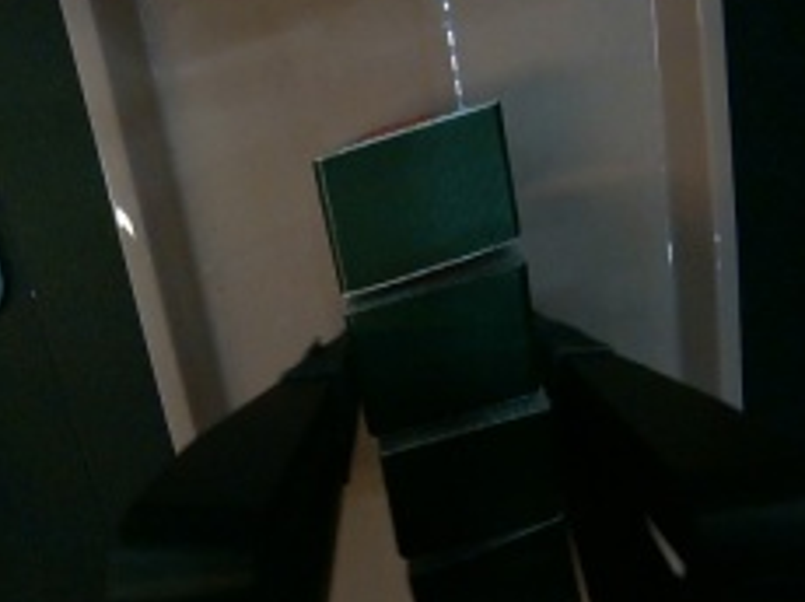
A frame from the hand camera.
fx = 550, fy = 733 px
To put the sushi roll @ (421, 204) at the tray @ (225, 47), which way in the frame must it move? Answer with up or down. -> up
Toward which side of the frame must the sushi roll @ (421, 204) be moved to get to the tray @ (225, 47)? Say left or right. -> left
